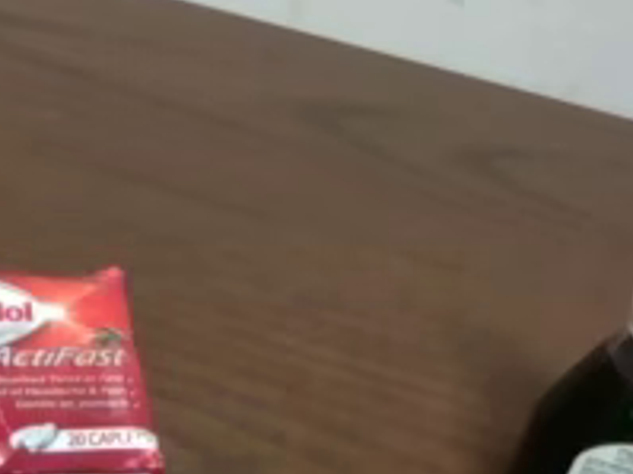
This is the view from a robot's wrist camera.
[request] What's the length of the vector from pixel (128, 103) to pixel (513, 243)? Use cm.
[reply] 19.4
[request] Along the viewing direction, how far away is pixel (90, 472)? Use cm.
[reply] 27.3
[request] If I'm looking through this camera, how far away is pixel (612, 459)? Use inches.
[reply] 11.0
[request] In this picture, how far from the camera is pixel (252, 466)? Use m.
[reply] 0.327
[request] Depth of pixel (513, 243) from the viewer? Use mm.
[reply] 471
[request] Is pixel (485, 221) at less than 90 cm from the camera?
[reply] Yes
